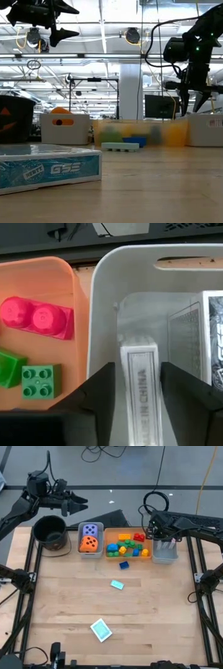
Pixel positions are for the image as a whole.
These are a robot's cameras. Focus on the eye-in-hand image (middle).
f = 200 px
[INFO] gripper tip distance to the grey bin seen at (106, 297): 7 centimeters
